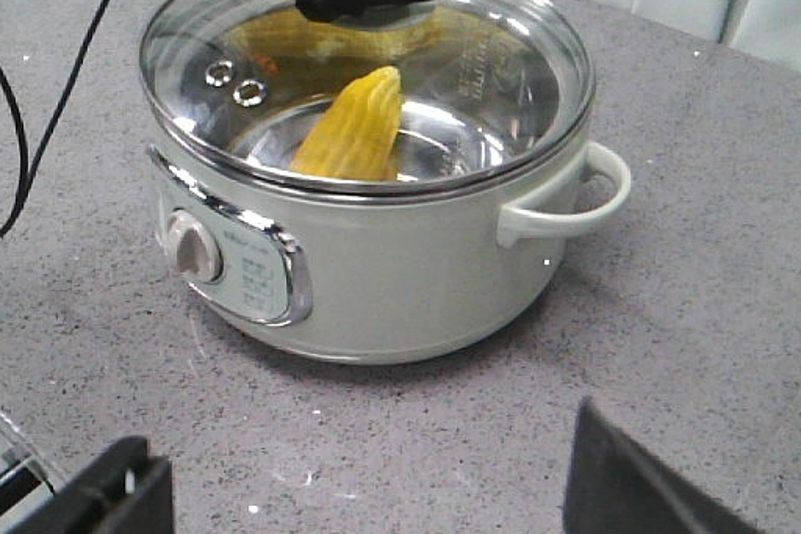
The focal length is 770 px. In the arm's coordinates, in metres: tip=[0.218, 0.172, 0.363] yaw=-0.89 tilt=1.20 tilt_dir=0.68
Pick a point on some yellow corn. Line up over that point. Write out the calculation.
Yellow corn: at (352, 129)
Spot straight below the gripper: below the picture
Offset right in the picture: about -0.003 m
Offset up in the picture: about 0.319 m
Picture right, in the arm's axes = (cos(yaw), sin(yaw)) = (cos(-0.89), sin(-0.89)) = (0.629, -0.777)
Picture up, in the arm's axes = (-sin(yaw), cos(yaw)) = (0.777, 0.629)
Move = offset right * picture right + offset up * picture up = -0.003 * (0.629, -0.777) + 0.319 * (0.777, 0.629) = (0.246, 0.203) m
New position = tip + move = (0.218, 0.172) + (0.246, 0.203) = (0.464, 0.375) m
Length of the move = sqrt(0.246^2 + 0.203^2) = 0.319 m
Lined up before the move (within 0.02 m)? 0.319 >= 0.02, so no
